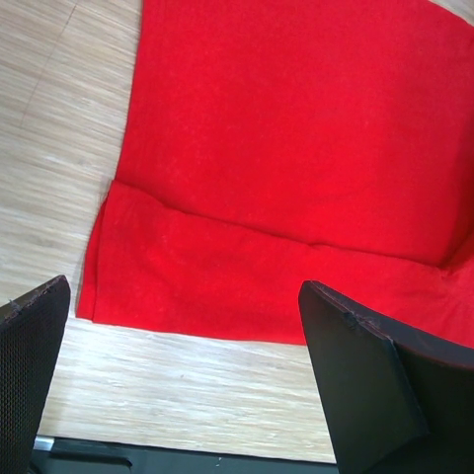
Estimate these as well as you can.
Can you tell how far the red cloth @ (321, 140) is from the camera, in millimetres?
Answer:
366 mm
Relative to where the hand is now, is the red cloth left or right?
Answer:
right
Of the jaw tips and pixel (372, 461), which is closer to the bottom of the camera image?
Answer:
pixel (372, 461)
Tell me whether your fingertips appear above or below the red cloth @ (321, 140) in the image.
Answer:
below
